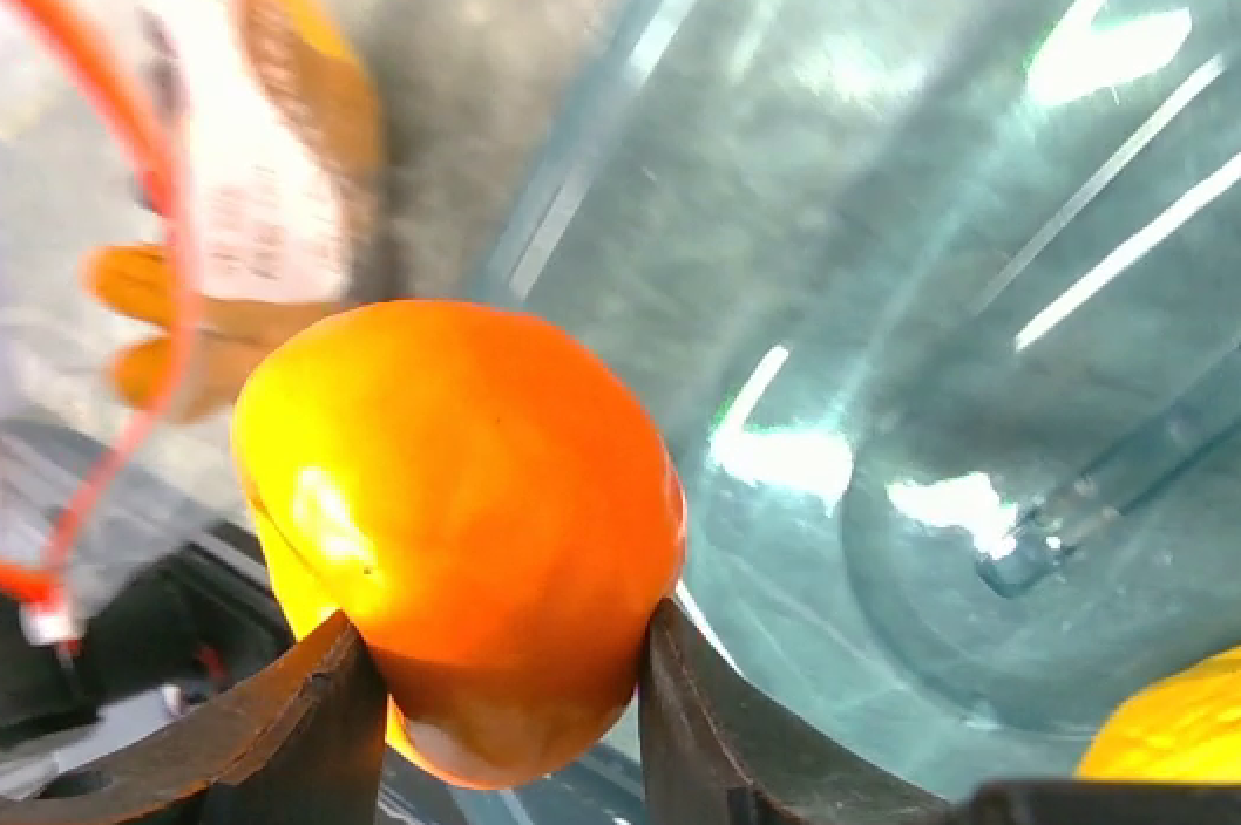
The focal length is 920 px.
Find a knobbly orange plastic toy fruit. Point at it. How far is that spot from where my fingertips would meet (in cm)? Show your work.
Where the fingertips would meet: pixel (513, 618), depth ≈ 14.9 cm
Knobbly orange plastic toy fruit: pixel (458, 479), depth ≈ 11.4 cm
Forward = object depth - fingertip depth = 11.4 - 14.9 = -3.5 cm
Right of the fingertips ≈ -0.6 cm
Down from the fingertips ≈ -2.1 cm
Straight-line distance = √(forward² + right² + down²) = √((-3.5)² + (-0.6)² + (-2.1)²) = 4.1 cm
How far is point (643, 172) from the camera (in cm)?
27.5
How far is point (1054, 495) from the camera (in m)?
0.217
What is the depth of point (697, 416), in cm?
28.0
